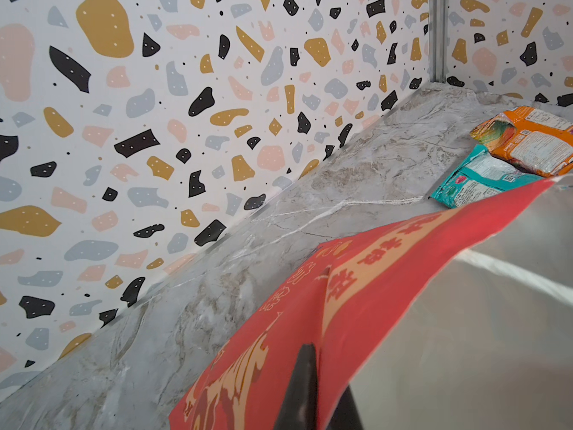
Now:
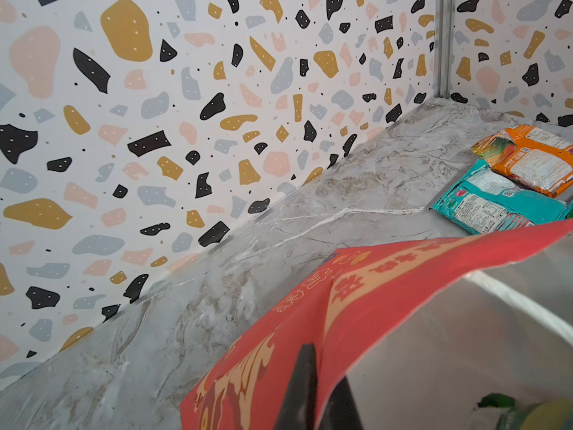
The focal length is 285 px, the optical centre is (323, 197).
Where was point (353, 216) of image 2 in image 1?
[351, 208]
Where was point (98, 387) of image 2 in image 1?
[99, 394]
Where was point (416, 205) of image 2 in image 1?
[415, 194]
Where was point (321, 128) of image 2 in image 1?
[315, 119]
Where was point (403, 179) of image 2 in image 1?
[401, 168]
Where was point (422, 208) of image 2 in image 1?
[421, 197]
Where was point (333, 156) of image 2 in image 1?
[329, 147]
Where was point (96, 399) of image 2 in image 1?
[97, 407]
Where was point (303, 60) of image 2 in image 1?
[293, 49]
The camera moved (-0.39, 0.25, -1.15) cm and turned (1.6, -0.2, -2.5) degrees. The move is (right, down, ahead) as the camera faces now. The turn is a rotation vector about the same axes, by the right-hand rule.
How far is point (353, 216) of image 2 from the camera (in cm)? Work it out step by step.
In image 1: (351, 208)
Lens distortion: small
With the camera's turn undone = (351, 208) rotated by (-1.6, 0.2, 2.5) degrees = (351, 217)
Disparity in x = 351 − 353 = -2 px, too small to triangulate
Estimated depth ≈ 49.4 cm
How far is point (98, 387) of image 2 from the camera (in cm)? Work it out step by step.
In image 1: (99, 394)
Lens distortion: small, but non-square pixels can throw off triangulation
Estimated depth ≈ 37.5 cm
